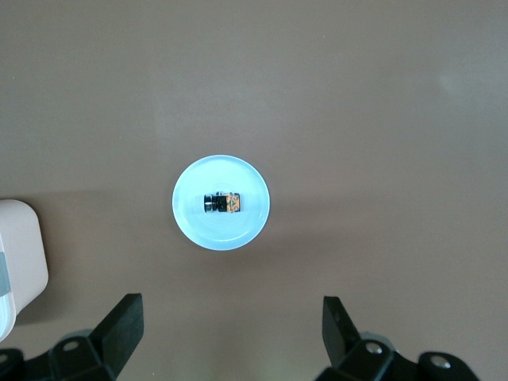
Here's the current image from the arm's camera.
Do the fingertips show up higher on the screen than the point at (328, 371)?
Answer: yes
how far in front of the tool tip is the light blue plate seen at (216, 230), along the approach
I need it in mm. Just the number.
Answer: 437
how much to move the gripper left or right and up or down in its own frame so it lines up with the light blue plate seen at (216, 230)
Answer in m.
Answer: 0.063 left, 0.067 down
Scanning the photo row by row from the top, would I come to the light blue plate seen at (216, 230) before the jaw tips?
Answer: yes
